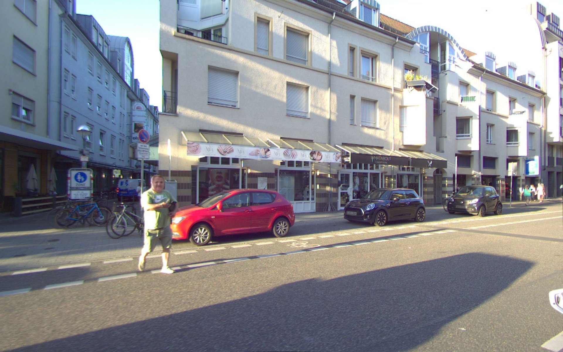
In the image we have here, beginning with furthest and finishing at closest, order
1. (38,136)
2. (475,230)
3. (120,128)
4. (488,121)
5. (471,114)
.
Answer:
(120,128) > (488,121) > (471,114) > (38,136) > (475,230)

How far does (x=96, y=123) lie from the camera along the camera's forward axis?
27169 millimetres

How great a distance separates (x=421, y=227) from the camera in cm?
1028

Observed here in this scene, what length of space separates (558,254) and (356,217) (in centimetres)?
613

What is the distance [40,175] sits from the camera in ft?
63.0

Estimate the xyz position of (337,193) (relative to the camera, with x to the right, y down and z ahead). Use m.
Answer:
(3.08, 0.85, 16.58)

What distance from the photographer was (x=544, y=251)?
6219 mm

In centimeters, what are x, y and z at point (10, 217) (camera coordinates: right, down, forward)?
(-1173, 161, 1240)

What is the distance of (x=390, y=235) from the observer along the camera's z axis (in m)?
8.53

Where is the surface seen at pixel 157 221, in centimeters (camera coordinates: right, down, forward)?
(-224, 74, 510)

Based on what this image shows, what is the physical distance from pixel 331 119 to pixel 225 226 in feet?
33.4

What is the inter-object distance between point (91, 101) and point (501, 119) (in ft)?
121

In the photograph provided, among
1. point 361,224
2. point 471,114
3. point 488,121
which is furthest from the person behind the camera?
point 488,121

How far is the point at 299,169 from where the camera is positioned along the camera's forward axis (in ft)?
51.8

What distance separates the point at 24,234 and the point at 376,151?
49.3 ft

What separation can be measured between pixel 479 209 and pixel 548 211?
5064 mm

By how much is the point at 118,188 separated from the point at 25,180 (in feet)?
29.4

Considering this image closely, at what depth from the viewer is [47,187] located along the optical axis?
19.4 m

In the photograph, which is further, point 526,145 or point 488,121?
point 526,145

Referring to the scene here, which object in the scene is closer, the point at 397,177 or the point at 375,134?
the point at 375,134

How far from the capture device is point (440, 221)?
11943mm

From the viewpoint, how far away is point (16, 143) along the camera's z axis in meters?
16.8

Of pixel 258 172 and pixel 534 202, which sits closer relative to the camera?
pixel 258 172
